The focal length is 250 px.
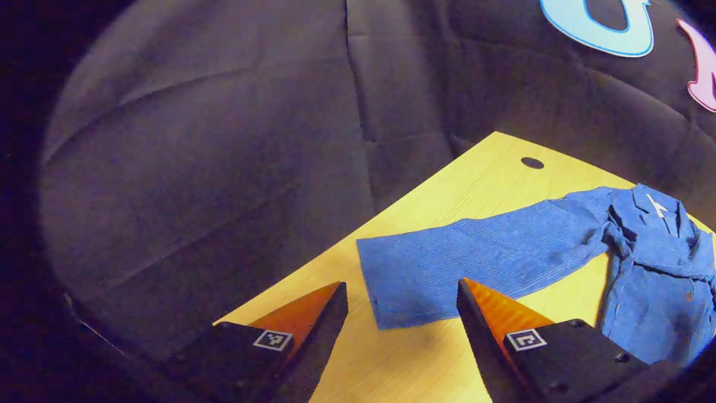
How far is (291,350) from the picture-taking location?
7.5cm

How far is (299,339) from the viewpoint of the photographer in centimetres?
8.4

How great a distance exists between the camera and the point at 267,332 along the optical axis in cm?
8.2

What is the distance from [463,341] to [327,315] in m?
0.144

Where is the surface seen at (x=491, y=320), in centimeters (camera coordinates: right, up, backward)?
(5.8, -6.3, -8.6)

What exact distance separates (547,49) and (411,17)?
339 mm

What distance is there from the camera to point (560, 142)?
40.0cm

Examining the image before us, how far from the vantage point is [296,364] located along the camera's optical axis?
0.067 metres

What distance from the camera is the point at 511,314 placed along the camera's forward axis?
86mm

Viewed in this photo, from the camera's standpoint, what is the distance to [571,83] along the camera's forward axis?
0.290m

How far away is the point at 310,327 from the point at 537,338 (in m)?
0.095

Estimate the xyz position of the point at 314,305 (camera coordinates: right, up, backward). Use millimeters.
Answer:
(-25, -62, -118)

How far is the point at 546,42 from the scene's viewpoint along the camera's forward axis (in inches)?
10.57

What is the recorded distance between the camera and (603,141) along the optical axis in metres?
0.305

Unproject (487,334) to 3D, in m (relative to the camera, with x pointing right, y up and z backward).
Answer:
(0.052, -0.065, -0.078)
